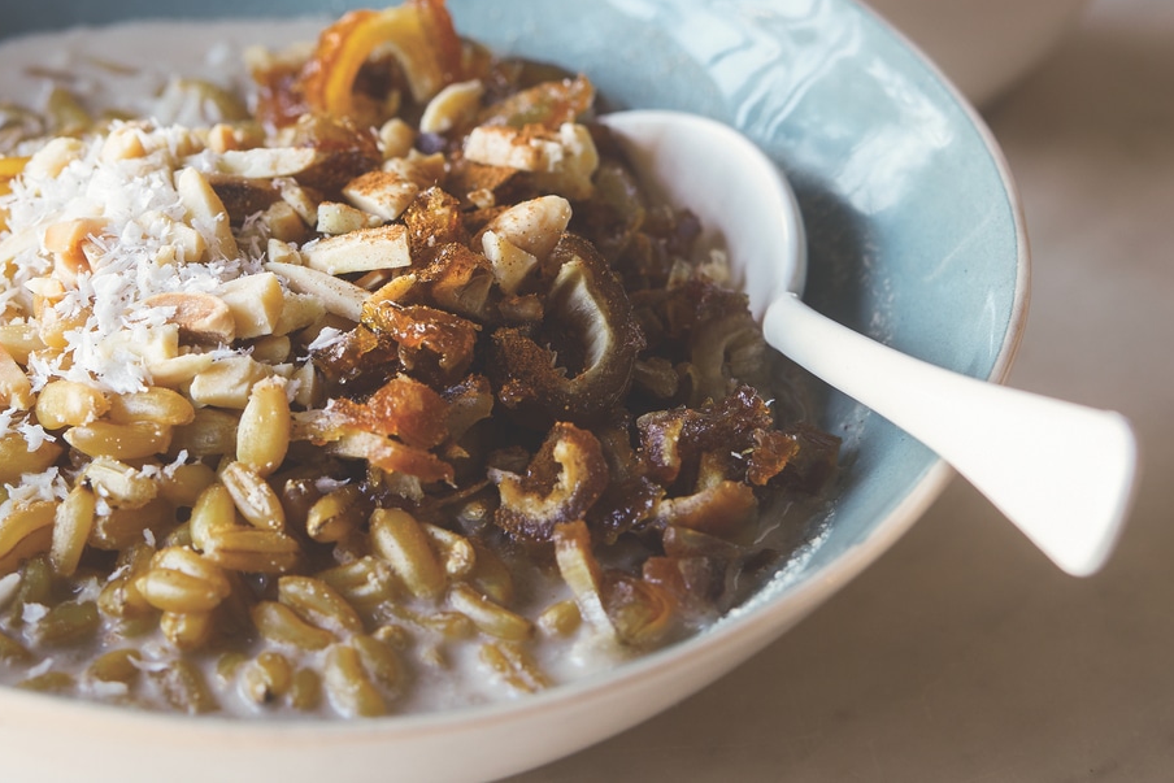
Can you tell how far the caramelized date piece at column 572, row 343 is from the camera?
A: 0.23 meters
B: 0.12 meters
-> A: 0.23 meters
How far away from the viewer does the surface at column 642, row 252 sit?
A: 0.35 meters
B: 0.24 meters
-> B: 0.24 meters
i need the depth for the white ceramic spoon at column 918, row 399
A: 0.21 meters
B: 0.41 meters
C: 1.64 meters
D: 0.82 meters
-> A: 0.21 meters
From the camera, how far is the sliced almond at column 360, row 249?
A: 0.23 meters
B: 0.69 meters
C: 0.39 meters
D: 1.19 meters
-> A: 0.23 meters
